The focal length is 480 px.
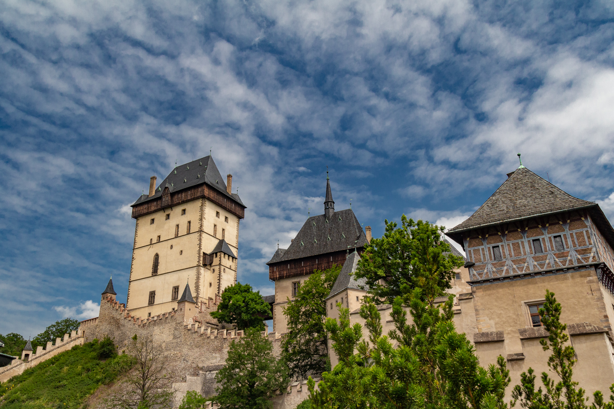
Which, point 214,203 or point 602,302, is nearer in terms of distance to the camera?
point 602,302

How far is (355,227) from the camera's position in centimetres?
4225

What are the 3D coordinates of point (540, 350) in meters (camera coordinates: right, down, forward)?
(8.43, 5.26, 17.20)

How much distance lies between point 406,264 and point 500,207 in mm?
5610

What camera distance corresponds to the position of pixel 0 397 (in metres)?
34.6

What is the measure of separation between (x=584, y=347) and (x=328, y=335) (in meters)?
14.0

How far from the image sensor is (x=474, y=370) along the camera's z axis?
747 centimetres

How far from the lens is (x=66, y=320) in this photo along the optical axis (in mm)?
56125

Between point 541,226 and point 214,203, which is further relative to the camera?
point 214,203

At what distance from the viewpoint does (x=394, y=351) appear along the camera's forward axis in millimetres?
8641

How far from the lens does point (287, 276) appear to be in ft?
137

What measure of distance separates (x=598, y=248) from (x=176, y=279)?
35227 mm

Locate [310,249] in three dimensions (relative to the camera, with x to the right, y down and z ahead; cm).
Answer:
(28, 395, 4209)

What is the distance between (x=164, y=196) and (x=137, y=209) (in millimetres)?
3930

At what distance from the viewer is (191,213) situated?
47.0m

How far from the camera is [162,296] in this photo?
44469mm

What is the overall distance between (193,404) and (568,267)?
18.3 meters

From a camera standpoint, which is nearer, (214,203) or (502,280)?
(502,280)

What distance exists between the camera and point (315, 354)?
2950 cm

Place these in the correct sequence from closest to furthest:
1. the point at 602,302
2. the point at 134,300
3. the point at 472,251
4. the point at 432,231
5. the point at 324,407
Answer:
1. the point at 324,407
2. the point at 602,302
3. the point at 472,251
4. the point at 432,231
5. the point at 134,300

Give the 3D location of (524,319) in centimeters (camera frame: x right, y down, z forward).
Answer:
(843, 447, 1850)

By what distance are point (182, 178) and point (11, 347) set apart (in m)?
28.7

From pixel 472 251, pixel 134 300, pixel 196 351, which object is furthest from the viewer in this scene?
pixel 134 300
